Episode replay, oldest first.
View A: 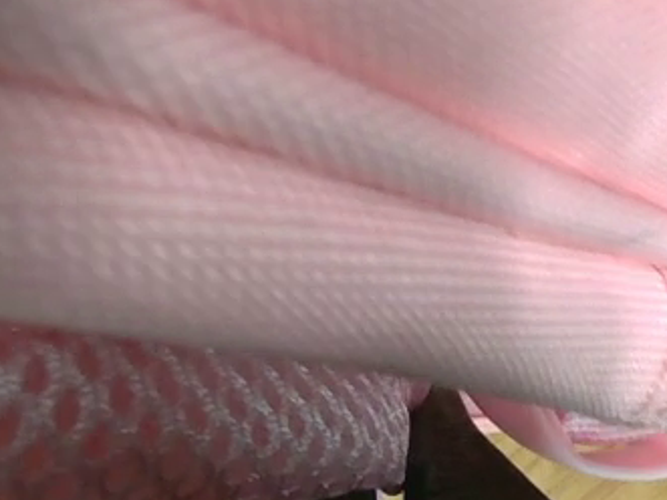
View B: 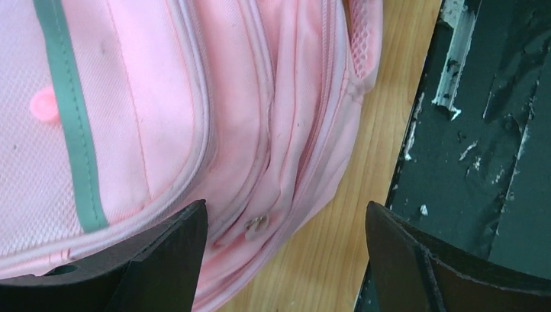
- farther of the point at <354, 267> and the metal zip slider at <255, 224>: the point at <354, 267>
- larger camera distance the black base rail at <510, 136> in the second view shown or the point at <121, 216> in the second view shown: the black base rail at <510, 136> in the second view shown
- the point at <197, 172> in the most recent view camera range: 141 mm
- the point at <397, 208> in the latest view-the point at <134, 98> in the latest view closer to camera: the point at <134, 98> in the latest view
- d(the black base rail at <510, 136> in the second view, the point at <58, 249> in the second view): 237 mm
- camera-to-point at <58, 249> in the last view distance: 135 mm
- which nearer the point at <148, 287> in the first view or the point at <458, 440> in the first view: the point at <148, 287> in the first view
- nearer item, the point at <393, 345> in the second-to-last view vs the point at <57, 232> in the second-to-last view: the point at <57, 232> in the second-to-last view
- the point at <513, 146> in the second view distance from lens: 185 mm
